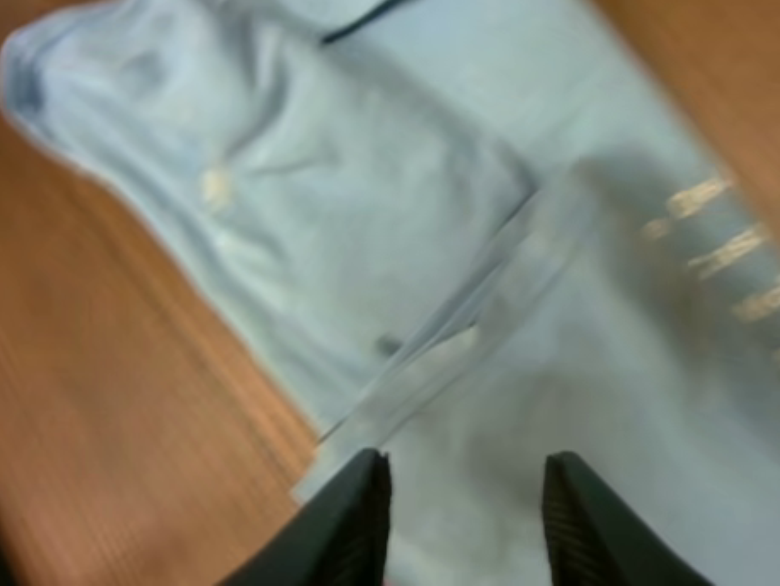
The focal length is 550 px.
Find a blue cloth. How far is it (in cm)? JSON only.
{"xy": [430, 193], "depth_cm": 20.0}
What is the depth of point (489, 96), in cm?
19.5
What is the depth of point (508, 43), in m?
0.193
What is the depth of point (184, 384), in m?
0.253
